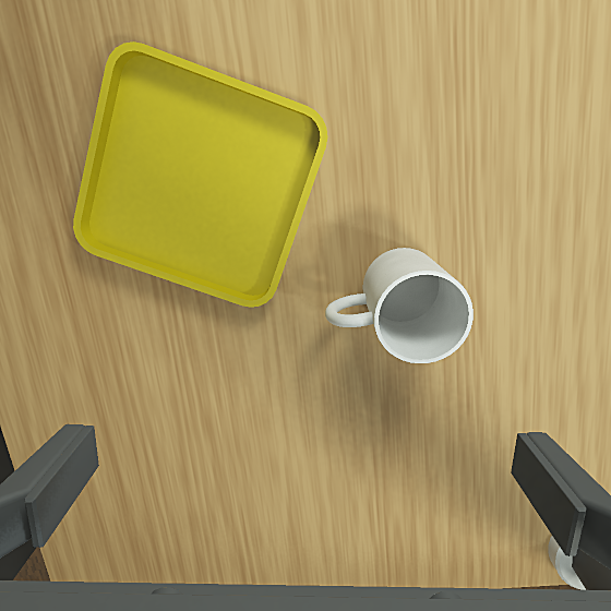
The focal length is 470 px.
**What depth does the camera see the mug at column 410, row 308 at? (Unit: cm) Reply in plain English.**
Along the camera's viewing axis, the mug at column 410, row 308 is 44 cm out.

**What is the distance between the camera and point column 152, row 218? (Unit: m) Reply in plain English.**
Point column 152, row 218 lies at roughly 0.43 m from the camera.

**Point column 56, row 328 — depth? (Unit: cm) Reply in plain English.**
The distance between the lens and point column 56, row 328 is 46 cm.

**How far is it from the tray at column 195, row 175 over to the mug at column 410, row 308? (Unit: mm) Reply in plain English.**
The distance of the tray at column 195, row 175 from the mug at column 410, row 308 is about 228 mm.

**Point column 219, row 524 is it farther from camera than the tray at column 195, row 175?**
yes

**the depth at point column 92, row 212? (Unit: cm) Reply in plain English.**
The distance between the lens and point column 92, row 212 is 43 cm.

